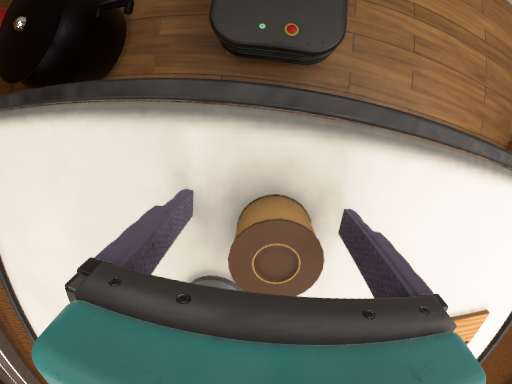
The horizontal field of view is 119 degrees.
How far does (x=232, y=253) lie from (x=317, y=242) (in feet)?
0.203

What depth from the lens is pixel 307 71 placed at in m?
0.976

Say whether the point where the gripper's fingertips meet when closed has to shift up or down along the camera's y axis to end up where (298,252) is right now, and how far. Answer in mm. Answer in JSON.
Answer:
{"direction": "down", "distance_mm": 26}

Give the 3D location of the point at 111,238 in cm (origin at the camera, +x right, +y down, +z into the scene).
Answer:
(-16.6, 5.3, 24.7)

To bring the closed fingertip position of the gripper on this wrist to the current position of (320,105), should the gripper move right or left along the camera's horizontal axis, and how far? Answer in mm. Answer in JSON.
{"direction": "right", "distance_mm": 41}

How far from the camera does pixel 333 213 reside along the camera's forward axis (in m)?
0.227

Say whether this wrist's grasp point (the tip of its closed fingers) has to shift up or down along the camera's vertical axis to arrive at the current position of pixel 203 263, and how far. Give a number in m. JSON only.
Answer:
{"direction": "down", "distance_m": 0.058}

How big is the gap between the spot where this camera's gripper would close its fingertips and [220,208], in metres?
0.049

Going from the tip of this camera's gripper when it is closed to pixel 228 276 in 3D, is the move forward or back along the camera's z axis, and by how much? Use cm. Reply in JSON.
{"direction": "forward", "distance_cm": 4.5}

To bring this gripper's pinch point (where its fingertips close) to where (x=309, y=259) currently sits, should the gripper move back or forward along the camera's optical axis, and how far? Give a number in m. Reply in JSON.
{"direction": "back", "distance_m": 0.033}

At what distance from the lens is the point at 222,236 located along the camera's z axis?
0.238m

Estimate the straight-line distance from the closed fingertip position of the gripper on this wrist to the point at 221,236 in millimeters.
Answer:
60

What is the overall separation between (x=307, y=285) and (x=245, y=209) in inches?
3.47

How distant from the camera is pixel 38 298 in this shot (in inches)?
11.83

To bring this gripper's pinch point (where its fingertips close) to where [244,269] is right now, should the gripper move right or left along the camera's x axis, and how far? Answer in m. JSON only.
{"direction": "left", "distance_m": 0.019}

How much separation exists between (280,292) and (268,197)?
0.273 feet

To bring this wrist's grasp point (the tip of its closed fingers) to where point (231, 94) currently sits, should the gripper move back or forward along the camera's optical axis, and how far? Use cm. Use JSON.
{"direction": "back", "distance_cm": 2.2}

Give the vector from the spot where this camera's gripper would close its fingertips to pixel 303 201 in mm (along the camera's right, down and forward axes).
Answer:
(33, -9, 17)

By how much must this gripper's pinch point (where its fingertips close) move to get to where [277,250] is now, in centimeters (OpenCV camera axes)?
(0.5, 2.5, -3.1)

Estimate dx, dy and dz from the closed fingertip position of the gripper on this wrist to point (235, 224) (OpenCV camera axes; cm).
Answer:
(-3.0, 1.3, 2.7)
